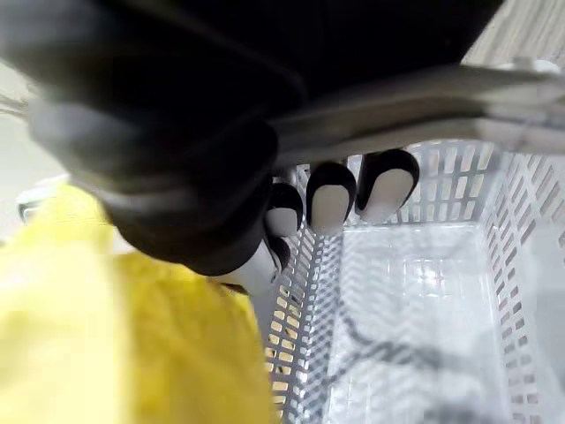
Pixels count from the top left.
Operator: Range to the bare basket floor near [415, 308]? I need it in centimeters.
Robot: Somewhere near 31.0 centimeters.
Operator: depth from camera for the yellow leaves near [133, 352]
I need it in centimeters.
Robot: Somewhere near 8.1 centimeters.
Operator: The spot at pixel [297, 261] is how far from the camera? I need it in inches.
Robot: Maybe 12.8 inches.
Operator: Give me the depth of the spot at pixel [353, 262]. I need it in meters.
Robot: Somewhere near 0.360 meters.
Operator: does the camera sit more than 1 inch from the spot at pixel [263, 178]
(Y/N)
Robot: Y
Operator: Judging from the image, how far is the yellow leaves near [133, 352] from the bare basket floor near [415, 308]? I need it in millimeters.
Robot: Best guess: 314 millimeters.
